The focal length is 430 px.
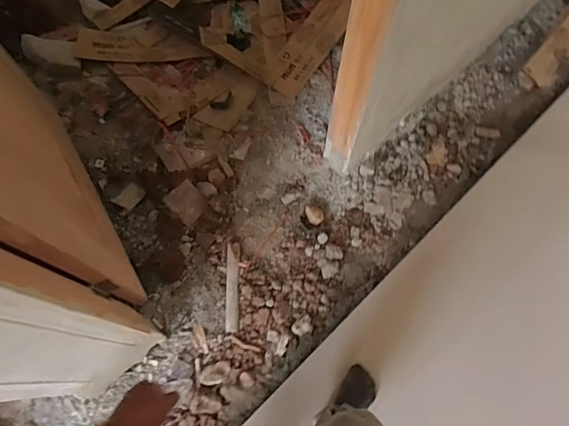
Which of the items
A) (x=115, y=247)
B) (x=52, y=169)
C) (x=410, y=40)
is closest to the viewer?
(x=410, y=40)

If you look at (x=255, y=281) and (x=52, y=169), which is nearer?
(x=52, y=169)

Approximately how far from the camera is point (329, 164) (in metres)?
1.478

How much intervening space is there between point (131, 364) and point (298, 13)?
1.383 meters

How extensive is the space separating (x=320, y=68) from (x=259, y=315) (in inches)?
36.47

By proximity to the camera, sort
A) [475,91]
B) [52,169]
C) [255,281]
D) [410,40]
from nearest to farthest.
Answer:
[410,40]
[52,169]
[255,281]
[475,91]

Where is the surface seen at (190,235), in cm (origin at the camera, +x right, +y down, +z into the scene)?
(-30.4, 7.2, 144.0)

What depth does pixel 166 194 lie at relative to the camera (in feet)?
4.819

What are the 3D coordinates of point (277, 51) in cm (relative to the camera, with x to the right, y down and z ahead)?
(-2.7, -63.0, 164.6)

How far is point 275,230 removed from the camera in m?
1.442

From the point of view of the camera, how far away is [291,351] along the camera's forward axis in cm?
130.1

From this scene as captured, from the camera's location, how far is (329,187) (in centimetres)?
147.0

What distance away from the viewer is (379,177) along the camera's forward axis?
1.468 m

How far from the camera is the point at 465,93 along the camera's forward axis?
1.563 m

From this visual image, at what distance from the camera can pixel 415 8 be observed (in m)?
0.819

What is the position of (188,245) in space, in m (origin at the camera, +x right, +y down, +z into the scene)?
(-0.309, 0.101, 1.427)

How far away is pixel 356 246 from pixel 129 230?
0.734m

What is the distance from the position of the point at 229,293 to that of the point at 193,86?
77.8cm

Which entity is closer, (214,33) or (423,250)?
(423,250)

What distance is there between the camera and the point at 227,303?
136.5cm

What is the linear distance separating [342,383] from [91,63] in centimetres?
137.8

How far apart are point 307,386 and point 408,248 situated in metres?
0.525

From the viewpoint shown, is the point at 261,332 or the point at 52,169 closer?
the point at 52,169
